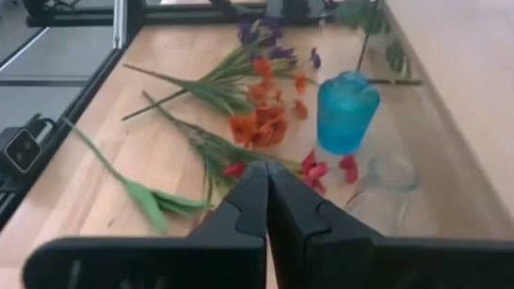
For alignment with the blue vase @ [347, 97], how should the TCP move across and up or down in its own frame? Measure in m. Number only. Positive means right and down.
0.117, 0.036
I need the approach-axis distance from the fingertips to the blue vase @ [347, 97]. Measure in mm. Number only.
235
